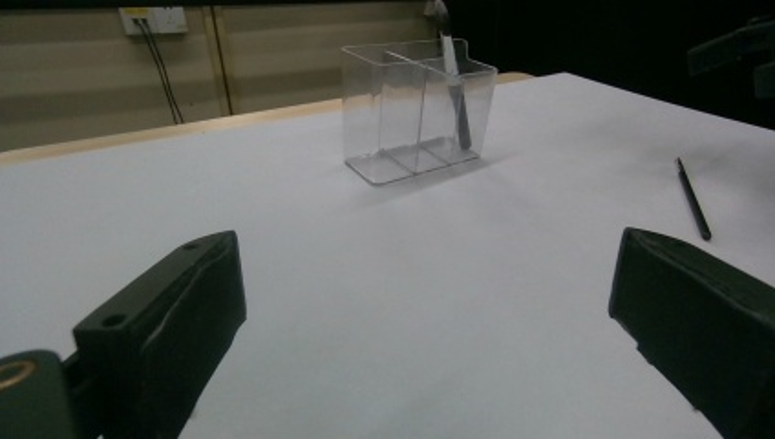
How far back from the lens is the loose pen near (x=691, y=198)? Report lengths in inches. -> 13.3 in
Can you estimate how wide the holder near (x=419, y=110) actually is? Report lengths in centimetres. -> 13.1 cm
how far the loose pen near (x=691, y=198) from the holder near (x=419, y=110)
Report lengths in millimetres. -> 246 mm
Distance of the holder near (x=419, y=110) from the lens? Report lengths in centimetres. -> 31.8 cm
